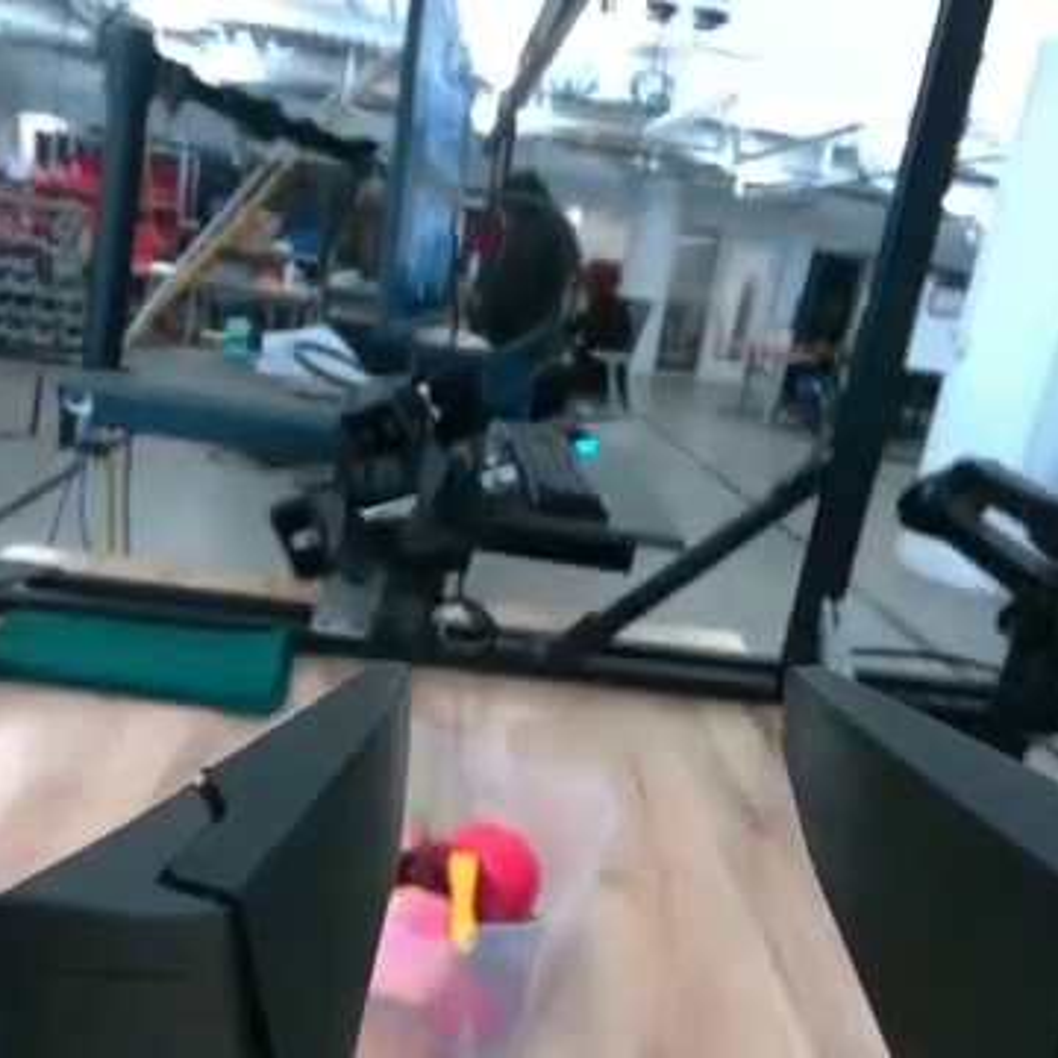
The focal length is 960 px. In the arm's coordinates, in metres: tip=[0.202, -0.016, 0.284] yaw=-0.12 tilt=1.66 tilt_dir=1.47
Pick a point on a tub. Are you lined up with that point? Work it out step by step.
Tub: at (459, 912)
Where the gripper would land if it went straight down: below the image
Gap right in the image ~ 0.001 m
Gap up in the image ~ 0.282 m
Image right, in the arm's axes = (cos(yaw), sin(yaw)) = (cos(-0.12), sin(-0.12)) = (0.993, -0.120)
Image up, in the arm's axes = (-sin(yaw), cos(yaw)) = (0.120, 0.993)
Move = gap right * image right + gap up * image up = 0.001 * (0.993, -0.120) + 0.282 * (0.120, 0.993) = (0.035, 0.280) m
New position = tip + move = (0.202, -0.016) + (0.035, 0.280) = (0.237, 0.264) m
Distance to move = sqrt(0.035**2 + 0.280**2) = 0.282 m
Lined up (within 0.02 m)? 0.282 >= 0.02, so no
